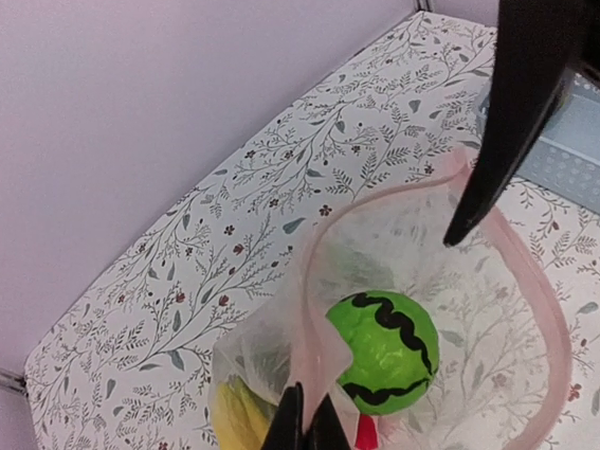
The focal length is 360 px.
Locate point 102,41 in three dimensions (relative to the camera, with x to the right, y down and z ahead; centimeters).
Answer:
(-26.7, -24.5, 39.3)

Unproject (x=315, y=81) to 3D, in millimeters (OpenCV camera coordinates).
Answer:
(29, -270, 641)

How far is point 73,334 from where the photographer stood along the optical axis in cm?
52.0

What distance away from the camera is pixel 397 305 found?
203 mm

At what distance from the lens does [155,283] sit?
506 mm

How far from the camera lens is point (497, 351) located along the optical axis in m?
0.284

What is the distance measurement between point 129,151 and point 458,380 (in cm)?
52.3

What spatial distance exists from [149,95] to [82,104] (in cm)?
10.2

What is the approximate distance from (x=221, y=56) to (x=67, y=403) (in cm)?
60.1

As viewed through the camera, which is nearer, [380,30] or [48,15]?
[48,15]

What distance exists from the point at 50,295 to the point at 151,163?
30.3 centimetres

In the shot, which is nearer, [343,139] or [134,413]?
[134,413]

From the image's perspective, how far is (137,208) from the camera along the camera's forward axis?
1.834 feet

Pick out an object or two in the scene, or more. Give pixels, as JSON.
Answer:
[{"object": "bananas", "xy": [239, 433]}, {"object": "pinkish zipper", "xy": [548, 322]}]

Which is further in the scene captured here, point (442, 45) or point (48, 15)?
point (442, 45)

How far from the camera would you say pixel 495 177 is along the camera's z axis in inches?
3.20

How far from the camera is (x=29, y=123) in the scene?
0.385 meters

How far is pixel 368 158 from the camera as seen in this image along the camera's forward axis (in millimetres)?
480
